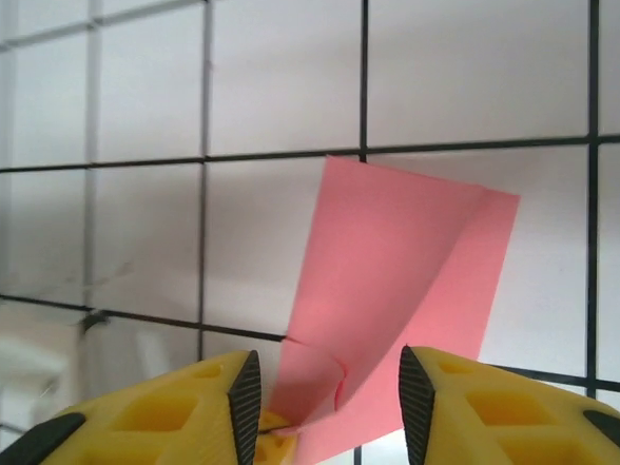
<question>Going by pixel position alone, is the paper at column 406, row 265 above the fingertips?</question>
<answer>Yes.</answer>
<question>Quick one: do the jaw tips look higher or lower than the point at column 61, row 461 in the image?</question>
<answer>Higher.</answer>
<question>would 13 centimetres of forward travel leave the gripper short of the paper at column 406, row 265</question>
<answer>No.</answer>
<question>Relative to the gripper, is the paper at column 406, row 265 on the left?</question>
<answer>No.</answer>
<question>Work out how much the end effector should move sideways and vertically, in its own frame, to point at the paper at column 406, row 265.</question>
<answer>Right by 3.9 centimetres; down by 3.9 centimetres.</answer>
